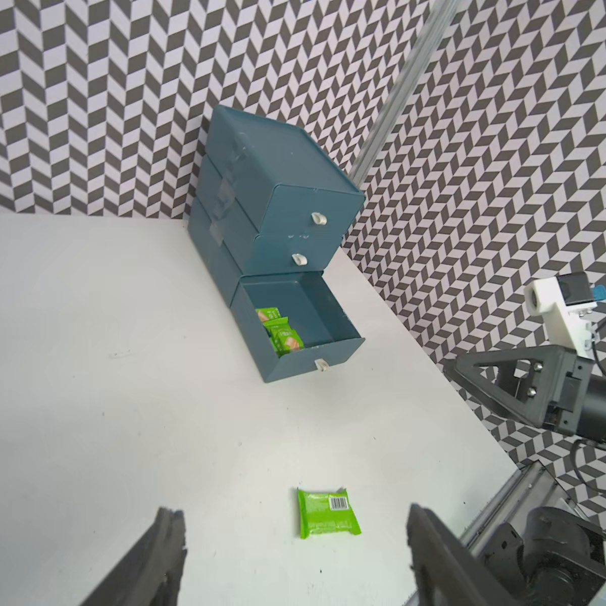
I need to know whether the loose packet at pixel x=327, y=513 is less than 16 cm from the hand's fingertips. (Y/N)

N.

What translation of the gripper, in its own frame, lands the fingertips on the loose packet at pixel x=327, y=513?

6.3 cm right, 30.6 cm down, 22.0 cm forward.

